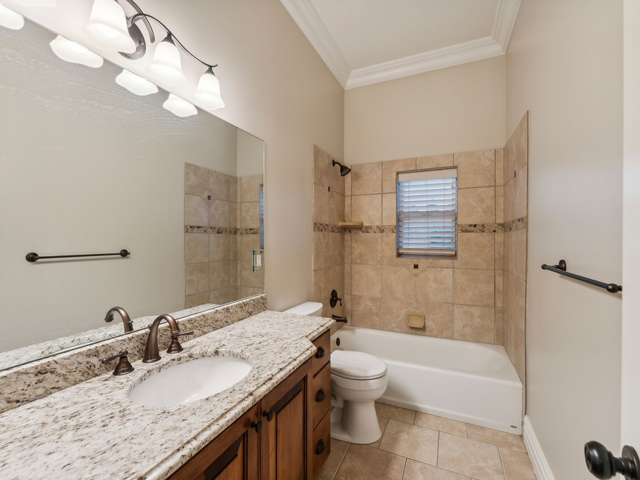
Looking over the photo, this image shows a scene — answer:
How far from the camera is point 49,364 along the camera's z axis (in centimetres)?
81

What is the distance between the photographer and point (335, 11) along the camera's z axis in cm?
217

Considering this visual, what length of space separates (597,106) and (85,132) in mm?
1711

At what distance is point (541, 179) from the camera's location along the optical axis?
1.60 metres

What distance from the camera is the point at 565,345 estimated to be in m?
1.29

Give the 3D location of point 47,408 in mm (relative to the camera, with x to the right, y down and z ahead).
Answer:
(-684, 422, 734)

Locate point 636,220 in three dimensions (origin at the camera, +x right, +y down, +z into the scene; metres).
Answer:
(0.51, -0.03, 0.49)

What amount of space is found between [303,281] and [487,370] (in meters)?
1.66

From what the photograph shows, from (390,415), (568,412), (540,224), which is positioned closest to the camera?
(568,412)

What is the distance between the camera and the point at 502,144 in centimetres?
254

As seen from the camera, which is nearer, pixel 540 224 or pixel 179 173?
pixel 179 173

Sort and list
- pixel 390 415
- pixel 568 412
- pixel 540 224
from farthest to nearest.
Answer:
pixel 390 415 > pixel 540 224 > pixel 568 412

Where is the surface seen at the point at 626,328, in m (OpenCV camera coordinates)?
(0.52, 0.15, 0.51)

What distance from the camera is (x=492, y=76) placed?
2.56 m

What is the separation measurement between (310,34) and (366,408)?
273 cm

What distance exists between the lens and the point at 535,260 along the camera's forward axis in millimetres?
1709

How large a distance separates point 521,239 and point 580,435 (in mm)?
1152

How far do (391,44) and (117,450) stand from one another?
303cm

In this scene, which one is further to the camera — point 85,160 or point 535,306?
point 535,306

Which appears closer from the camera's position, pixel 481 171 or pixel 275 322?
pixel 275 322

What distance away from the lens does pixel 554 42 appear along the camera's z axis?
1427mm

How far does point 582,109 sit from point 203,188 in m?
1.58

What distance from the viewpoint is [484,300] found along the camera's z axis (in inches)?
101
